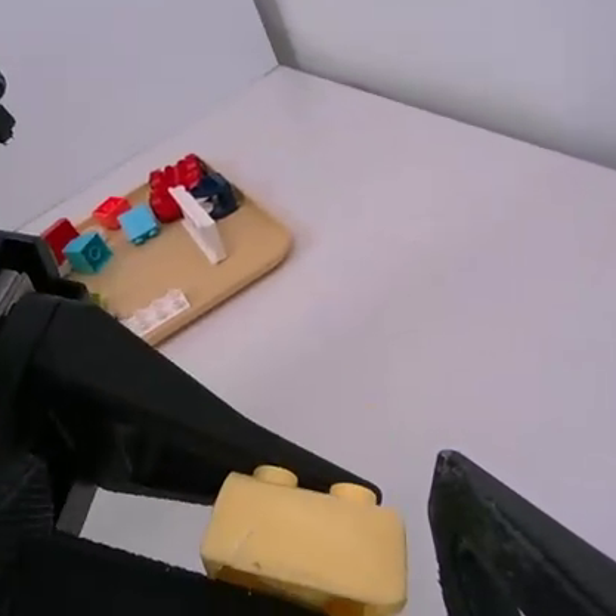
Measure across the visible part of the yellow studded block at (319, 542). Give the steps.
True span ≈ 3.3 cm
Endpoints: (213, 507), (406, 571)
Span in the image = √((406 − 213)² + (571 − 507)²) = 203 px
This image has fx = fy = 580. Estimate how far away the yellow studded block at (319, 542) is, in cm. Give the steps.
Distance from the camera = focal length × true span / span in the image = 580 × 3.3 / 203 = 9.4 cm
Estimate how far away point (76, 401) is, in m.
0.122
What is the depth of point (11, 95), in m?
0.684
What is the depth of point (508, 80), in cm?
48.2
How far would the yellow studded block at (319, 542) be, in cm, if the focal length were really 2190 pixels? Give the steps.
Distance from the camera = focal length × true span / span in the image = 2190 × 3.3 / 203 = 35.6 cm
